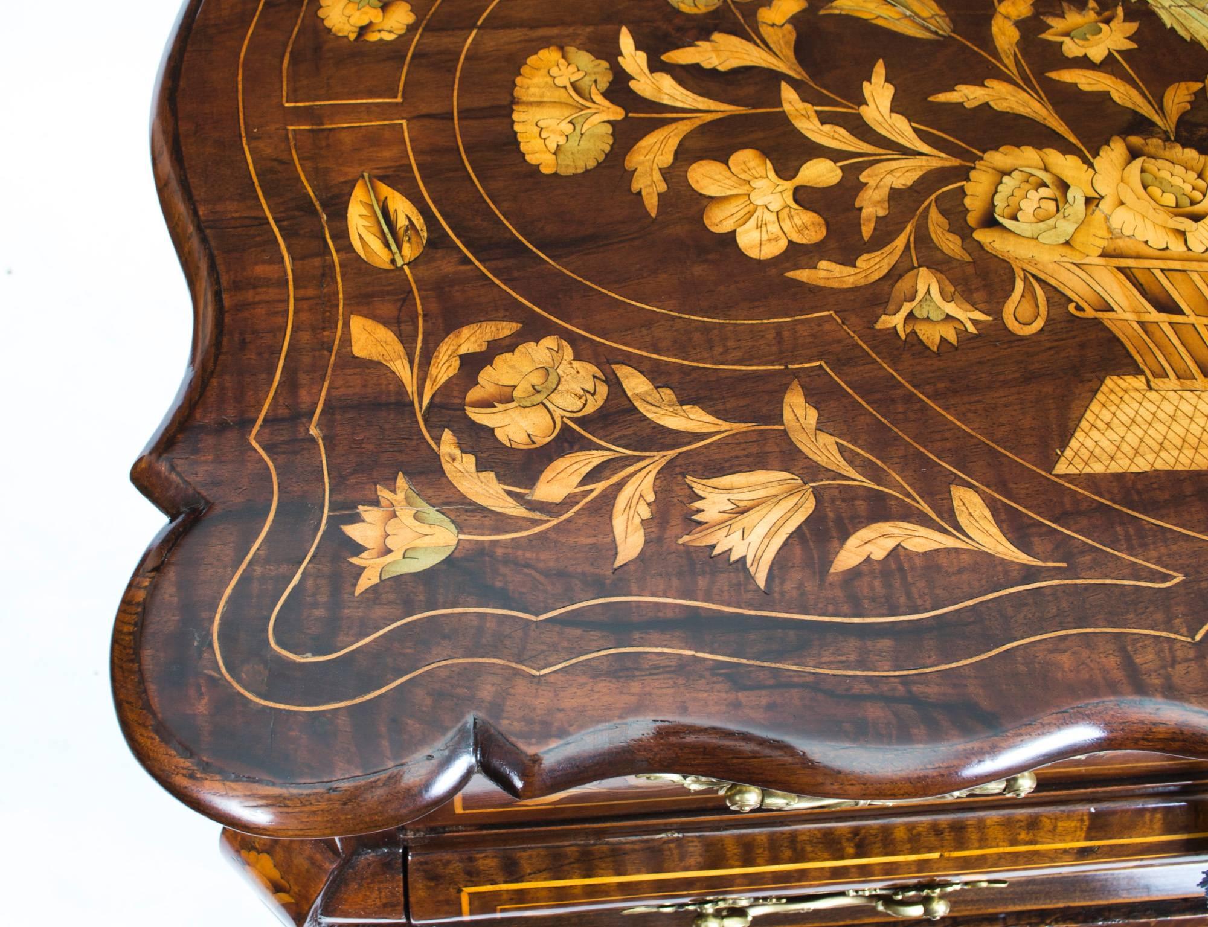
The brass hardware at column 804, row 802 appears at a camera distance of 56cm.
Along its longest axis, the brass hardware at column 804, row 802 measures 14cm.
